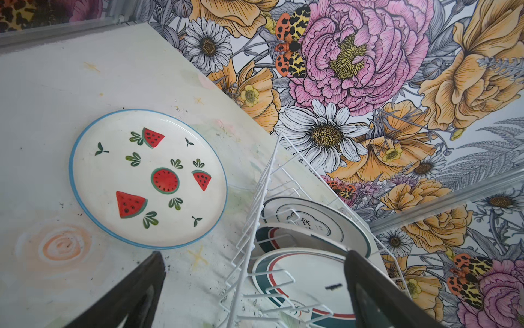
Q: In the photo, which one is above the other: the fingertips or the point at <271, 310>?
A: In the photo, the fingertips are above the point at <271, 310>.
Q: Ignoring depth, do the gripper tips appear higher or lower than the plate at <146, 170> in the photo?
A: In the photo, the gripper tips appear lower than the plate at <146, 170>.
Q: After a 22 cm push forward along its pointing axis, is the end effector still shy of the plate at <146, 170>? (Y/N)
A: N
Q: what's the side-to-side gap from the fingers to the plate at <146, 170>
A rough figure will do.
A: I'd say 6 in left.
